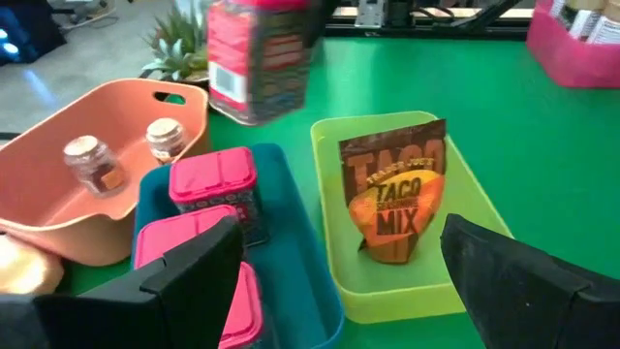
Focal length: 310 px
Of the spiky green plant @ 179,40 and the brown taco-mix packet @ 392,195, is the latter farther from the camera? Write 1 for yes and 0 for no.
0
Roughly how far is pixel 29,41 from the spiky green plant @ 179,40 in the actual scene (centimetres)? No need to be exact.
358 centimetres
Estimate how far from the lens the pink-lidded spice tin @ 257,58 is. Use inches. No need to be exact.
7 inches
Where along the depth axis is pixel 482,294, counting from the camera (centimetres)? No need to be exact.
8 centimetres
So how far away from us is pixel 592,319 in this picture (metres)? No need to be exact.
0.05 metres
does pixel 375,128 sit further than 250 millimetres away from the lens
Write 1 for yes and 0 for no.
1
